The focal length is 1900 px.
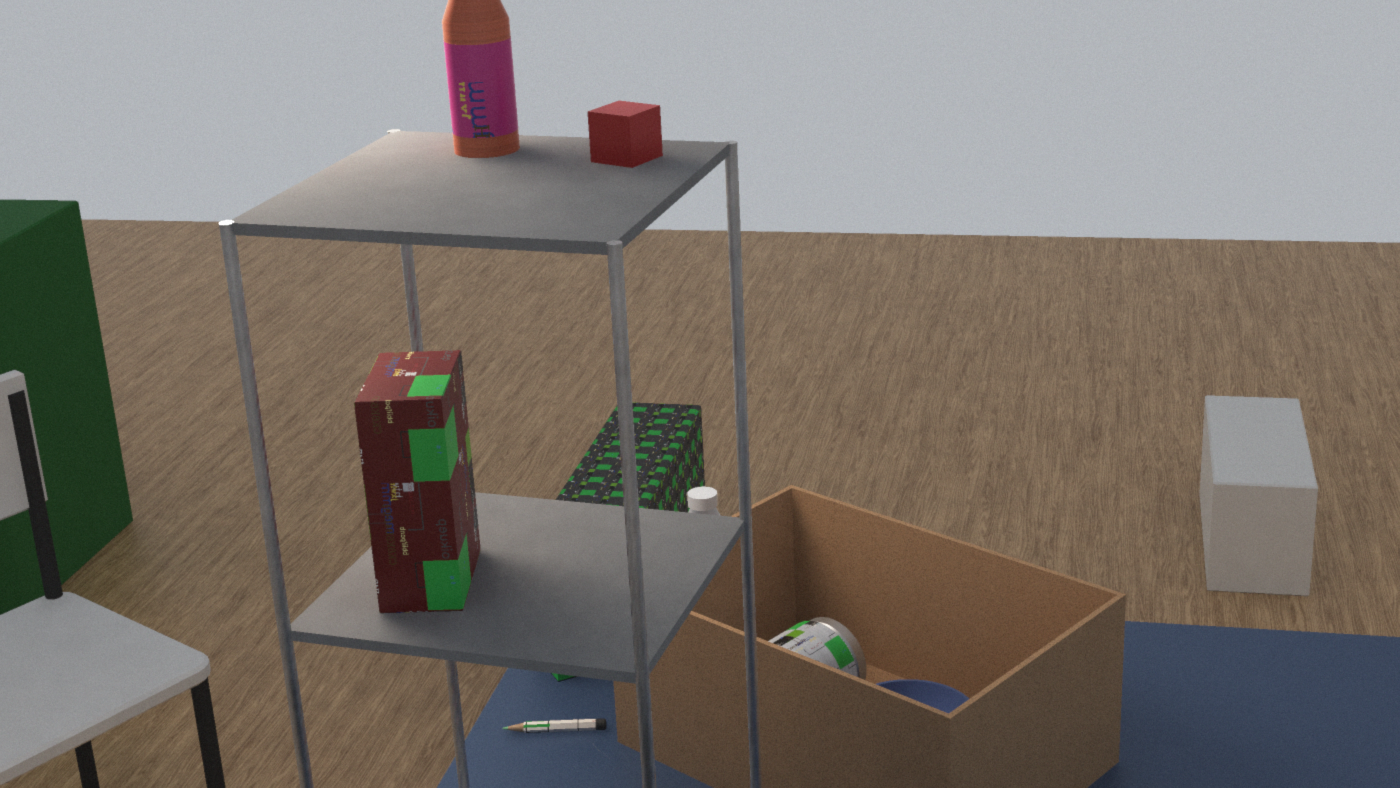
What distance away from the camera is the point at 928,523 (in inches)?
168.23

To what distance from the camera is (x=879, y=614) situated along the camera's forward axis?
185.5 cm

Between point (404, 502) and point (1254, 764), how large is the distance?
0.830 metres

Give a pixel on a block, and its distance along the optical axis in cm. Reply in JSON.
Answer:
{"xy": [625, 133], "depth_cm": 132.3}

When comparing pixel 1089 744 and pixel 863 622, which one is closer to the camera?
pixel 1089 744

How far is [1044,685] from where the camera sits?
62.01 inches

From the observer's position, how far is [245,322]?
1270 millimetres

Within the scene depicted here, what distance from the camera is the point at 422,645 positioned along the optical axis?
1.328 metres

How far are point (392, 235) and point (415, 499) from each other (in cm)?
21.8

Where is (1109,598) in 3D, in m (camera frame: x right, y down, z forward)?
(0.357, 0.178, 1.655)

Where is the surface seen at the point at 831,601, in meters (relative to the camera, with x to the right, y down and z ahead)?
(0.131, 0.207, 1.896)

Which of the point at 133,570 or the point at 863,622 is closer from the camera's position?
the point at 863,622

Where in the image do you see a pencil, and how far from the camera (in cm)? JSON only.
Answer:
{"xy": [559, 726], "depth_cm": 179.6}

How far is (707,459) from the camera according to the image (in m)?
4.662

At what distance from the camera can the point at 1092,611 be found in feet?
5.488

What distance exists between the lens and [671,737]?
1.722 meters

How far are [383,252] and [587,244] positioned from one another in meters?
5.334

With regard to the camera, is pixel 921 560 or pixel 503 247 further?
pixel 921 560

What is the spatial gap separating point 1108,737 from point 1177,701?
14.9cm
